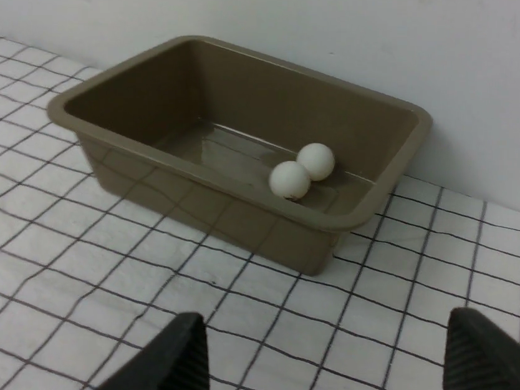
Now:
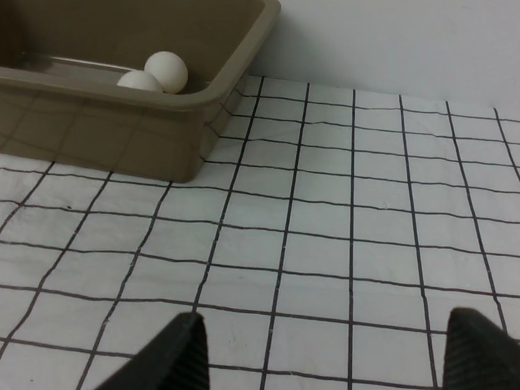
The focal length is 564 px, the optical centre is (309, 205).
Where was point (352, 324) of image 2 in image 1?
out of view
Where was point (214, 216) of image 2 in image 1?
[333, 317]
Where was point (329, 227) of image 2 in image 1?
[436, 352]
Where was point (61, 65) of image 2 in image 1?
[228, 134]
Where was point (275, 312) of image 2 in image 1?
out of view
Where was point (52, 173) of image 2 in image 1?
[205, 245]
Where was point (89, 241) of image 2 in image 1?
[225, 320]
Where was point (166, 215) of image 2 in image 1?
[292, 308]
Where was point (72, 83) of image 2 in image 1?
[239, 189]
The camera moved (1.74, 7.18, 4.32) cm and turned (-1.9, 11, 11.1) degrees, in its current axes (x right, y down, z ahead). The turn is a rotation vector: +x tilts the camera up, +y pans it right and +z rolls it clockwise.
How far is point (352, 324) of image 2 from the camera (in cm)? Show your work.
Same point in image 1: out of view, so can't triangulate
Depth by eye ≈ 35.0 cm
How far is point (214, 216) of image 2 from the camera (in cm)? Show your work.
Same point in image 1: (333, 317)
Lens distortion: small
With the camera's turn undone = (333, 317) rotated by (1.9, -11, -11.1) degrees = (244, 302)
Disparity in y = 302 - 216 = 86 px
Pixels from centre = 302 - 205 = 97 px
Depth = (focal length × move down - pixels from centre × move ahead) / disparity = (564 × 7.18 - 97 × 4.32) / 86 = (4049.52 - 419.04) / 86 = 3630.48 / 86 = 42.2 cm
